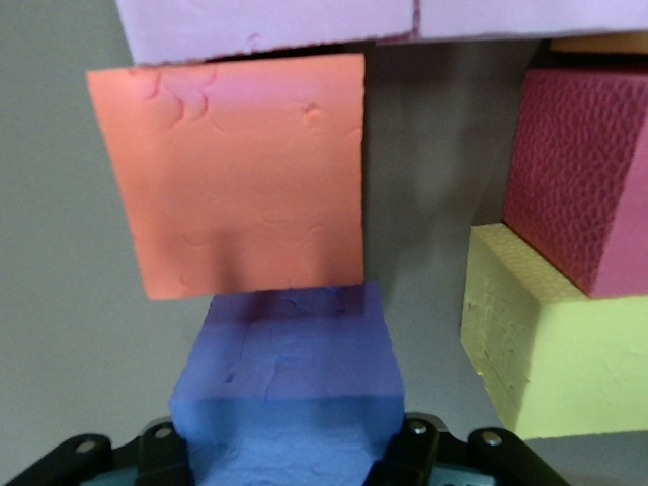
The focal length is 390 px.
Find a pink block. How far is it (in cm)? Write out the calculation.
Position in the image: (577, 196)
Endpoints: (576, 69), (576, 282)
Size in the image = 282 − 69 = 213 px
Physical size ≈ 6.5 cm
Distance = focal length × physical size ÷ size in the image = 390 × 6.5 ÷ 213 = 11.9 cm
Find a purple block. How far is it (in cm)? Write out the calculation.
Position in the image: (291, 382)
Endpoints: (172, 397), (401, 381)
Size in the image = √((401 − 172)² + (397 − 381)²) = 230 px
Physical size ≈ 5.9 cm
Distance = focal length × physical size ÷ size in the image = 390 × 5.9 ÷ 230 = 10.0 cm
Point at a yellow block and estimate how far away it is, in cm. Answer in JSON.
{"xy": [559, 354], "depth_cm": 12.3}
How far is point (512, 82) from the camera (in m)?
0.144
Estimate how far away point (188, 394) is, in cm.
10.0
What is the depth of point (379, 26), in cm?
7.9
